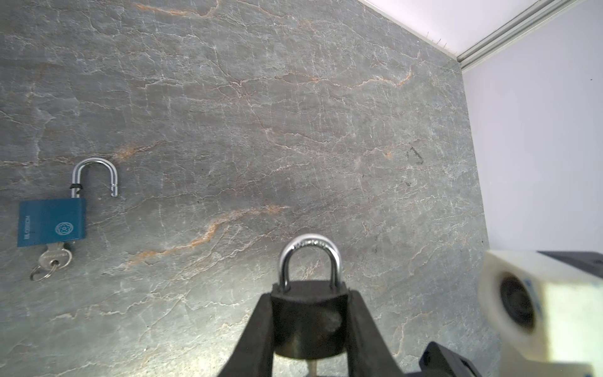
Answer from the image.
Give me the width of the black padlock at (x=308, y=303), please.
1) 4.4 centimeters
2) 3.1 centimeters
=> 2
